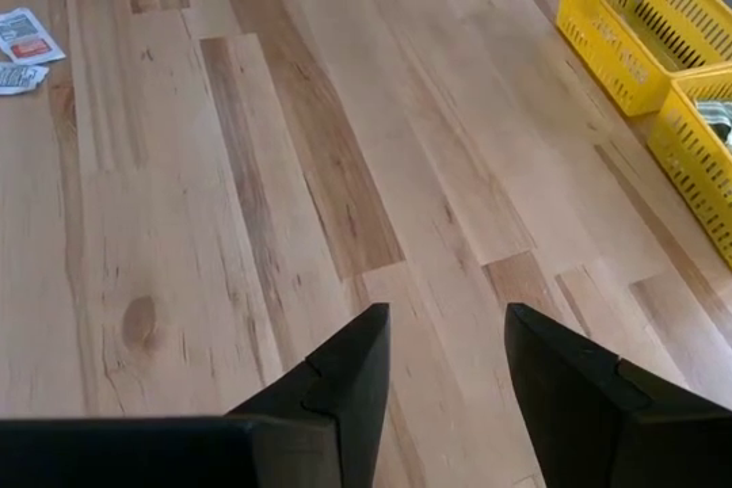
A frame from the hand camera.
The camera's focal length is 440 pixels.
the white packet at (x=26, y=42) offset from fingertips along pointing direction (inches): 10.0
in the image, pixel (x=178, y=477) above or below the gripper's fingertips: below
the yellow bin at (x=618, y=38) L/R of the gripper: right
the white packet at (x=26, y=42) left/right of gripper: left
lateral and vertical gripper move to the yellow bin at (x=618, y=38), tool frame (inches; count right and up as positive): (5.9, 3.5)
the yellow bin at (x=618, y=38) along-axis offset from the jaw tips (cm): 28.4
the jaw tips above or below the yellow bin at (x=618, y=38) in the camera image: below
